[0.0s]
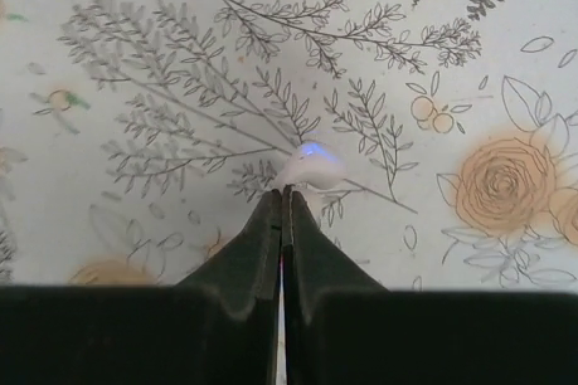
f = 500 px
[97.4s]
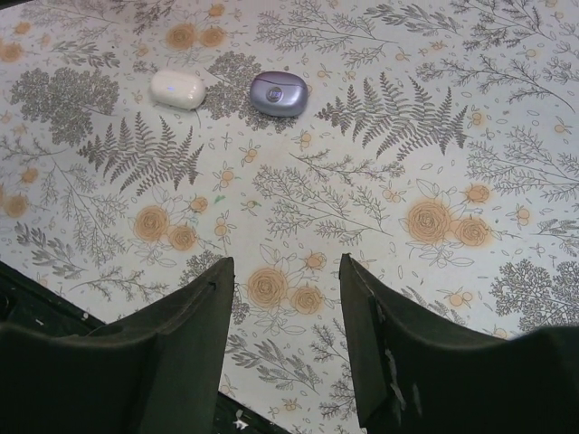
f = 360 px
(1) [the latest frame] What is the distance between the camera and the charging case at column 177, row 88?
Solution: around 39.3 centimetres
